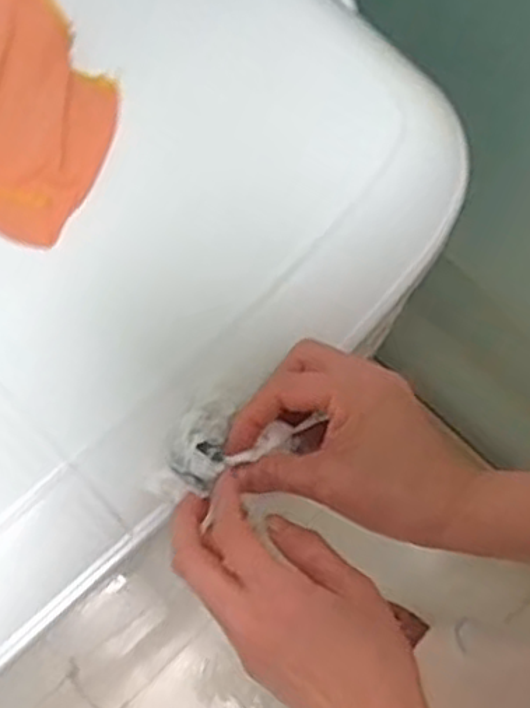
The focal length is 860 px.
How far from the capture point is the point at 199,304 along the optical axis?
0.468 meters

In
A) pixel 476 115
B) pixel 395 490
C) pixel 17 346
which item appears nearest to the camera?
pixel 395 490

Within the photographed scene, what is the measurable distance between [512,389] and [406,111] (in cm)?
53.2

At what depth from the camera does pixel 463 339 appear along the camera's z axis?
975 mm

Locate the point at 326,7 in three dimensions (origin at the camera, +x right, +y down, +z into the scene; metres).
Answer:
(0.035, -0.198, 0.524)

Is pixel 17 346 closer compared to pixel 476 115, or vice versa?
pixel 17 346

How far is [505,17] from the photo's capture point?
2.550ft

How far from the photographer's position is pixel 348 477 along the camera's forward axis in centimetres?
40.4

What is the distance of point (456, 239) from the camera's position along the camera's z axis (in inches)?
36.84

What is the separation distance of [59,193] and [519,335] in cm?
62.5

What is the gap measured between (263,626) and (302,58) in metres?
0.312

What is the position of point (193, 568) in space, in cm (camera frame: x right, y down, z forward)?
(-3.3, 9.9, 38.9)

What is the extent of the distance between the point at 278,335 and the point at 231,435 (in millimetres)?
68

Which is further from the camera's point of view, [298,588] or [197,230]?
[197,230]

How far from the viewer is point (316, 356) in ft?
1.438

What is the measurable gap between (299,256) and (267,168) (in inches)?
2.04

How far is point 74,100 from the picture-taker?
1.574ft

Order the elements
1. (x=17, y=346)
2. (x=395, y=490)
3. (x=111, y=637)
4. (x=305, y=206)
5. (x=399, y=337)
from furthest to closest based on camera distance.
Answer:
1. (x=111, y=637)
2. (x=399, y=337)
3. (x=305, y=206)
4. (x=17, y=346)
5. (x=395, y=490)

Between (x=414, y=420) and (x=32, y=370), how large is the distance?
0.635ft

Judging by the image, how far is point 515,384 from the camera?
96.9 centimetres

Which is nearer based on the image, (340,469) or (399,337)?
(340,469)

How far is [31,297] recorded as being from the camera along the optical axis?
0.451 meters

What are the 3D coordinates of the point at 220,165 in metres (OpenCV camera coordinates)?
(-0.025, -0.102, 0.485)
